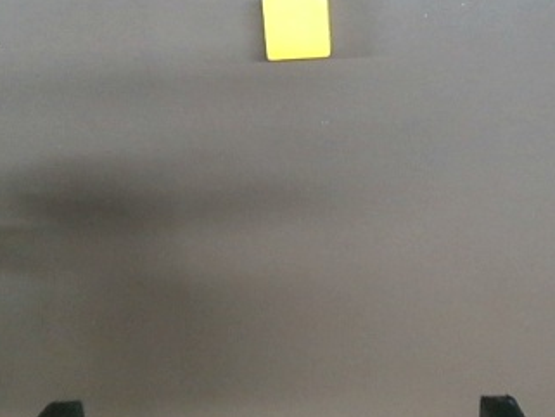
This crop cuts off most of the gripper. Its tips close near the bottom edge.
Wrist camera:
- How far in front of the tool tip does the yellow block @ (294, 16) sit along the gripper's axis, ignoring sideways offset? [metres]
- Still 0.383 metres.
